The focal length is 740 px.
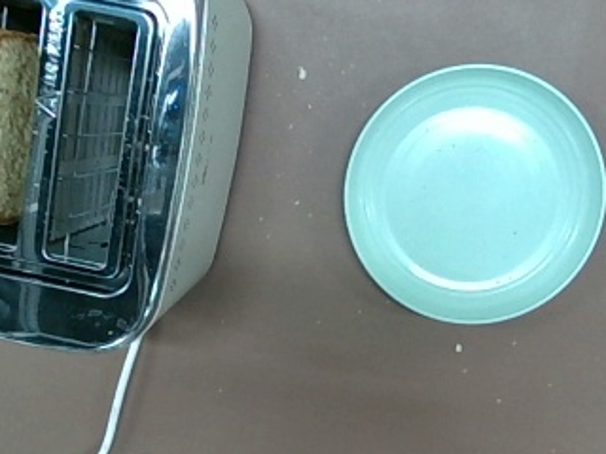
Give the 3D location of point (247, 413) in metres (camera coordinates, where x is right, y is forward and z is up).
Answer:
(-0.047, 0.619, -0.159)

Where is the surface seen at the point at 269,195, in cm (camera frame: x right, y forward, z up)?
(-2.6, 59.0, 2.4)

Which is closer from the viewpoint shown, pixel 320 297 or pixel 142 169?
pixel 142 169

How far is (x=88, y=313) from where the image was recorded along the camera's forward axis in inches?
16.70

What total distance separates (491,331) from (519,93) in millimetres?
191

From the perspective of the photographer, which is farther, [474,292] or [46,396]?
[46,396]

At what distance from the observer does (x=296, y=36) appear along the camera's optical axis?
0.57 m

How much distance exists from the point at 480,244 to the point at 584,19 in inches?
7.35

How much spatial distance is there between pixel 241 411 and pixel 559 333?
0.27 metres

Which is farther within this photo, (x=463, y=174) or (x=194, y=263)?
(x=463, y=174)

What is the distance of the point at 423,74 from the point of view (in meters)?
0.57

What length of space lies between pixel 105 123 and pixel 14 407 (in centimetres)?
30.4

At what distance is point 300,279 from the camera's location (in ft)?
1.96

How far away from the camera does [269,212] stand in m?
0.59

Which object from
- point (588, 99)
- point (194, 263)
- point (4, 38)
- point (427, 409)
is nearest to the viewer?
point (4, 38)

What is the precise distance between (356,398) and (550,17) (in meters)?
0.34

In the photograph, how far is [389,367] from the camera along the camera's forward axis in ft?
1.98

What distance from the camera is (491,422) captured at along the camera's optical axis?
60.2cm

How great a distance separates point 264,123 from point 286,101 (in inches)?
0.99

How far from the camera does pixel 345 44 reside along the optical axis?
1.865 feet

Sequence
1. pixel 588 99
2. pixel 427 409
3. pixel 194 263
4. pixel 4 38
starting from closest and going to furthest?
pixel 4 38
pixel 194 263
pixel 588 99
pixel 427 409

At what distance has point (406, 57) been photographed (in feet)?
1.86

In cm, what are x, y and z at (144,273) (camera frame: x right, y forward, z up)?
(-8.9, 42.1, -2.7)
